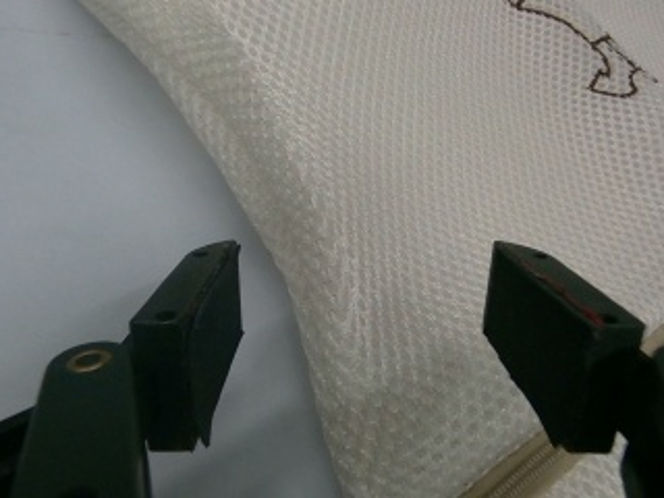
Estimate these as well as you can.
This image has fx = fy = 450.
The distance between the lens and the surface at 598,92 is 205mm.
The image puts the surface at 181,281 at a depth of 80mm.
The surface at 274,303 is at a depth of 128mm.
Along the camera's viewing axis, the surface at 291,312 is 127mm out.
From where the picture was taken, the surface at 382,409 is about 98mm away.
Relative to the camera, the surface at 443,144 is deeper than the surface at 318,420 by 54mm.
